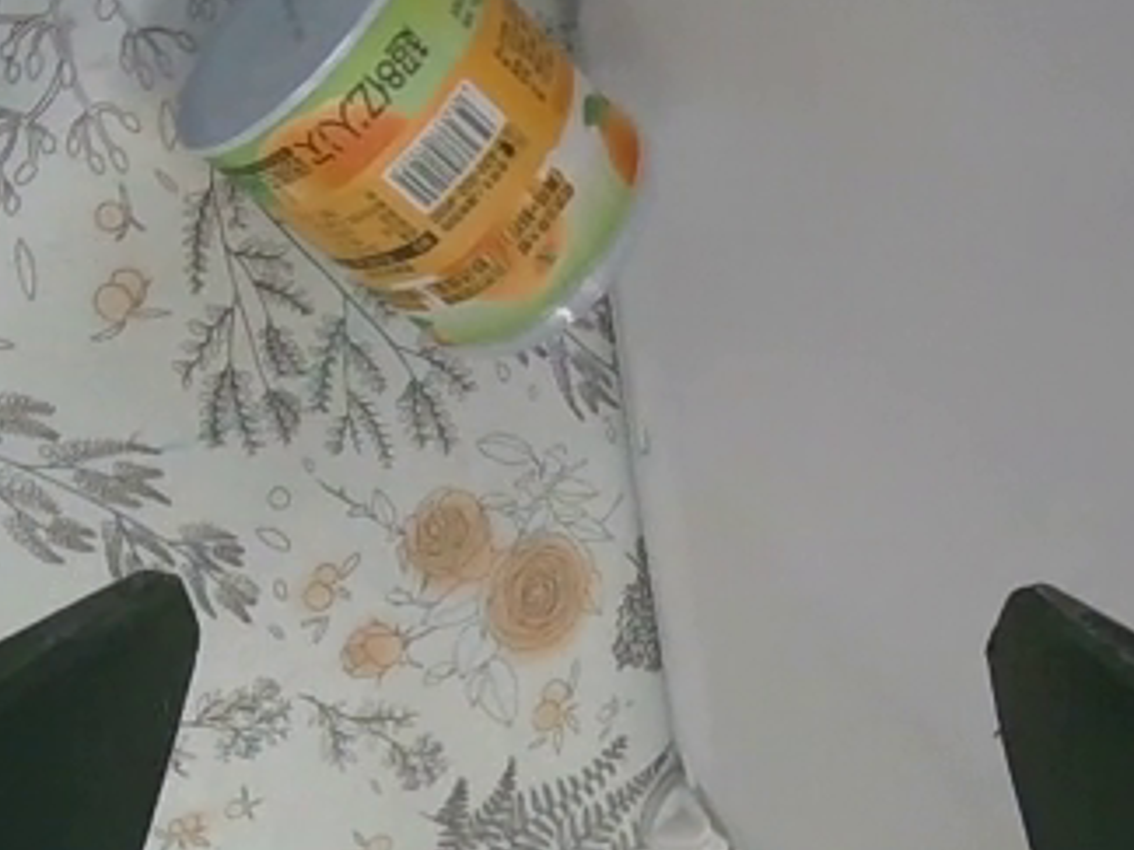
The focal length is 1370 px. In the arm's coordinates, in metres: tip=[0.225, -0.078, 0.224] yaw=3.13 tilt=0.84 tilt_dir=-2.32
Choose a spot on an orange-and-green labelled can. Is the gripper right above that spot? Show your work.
Orange-and-green labelled can: at (379, 92)
Going straight down, the gripper lands at: (28, 311)
Offset right in the image ≈ 0.053 m
Offset up in the image ≈ 0.051 m
Image right, in the arm's axes = (cos(yaw), sin(yaw)) = (cos(3.13), sin(3.13)) = (-1.000, 0.012)
Image up, in the arm's axes = (-sin(yaw), cos(yaw)) = (-0.012, -1.000)
Move = offset right · image right + offset up · image up = 0.053 · (-1.000, 0.012) + 0.051 · (-0.012, -1.000) = (-0.054, -0.050) m
New position = tip + move = (0.225, -0.078) + (-0.054, -0.050) = (0.171, -0.128) m
Distance to move = √((-0.054)² + (-0.050)²) = 0.074 m
Lined up (within 0.02 m)? 0.074 ≥ 0.02, so no
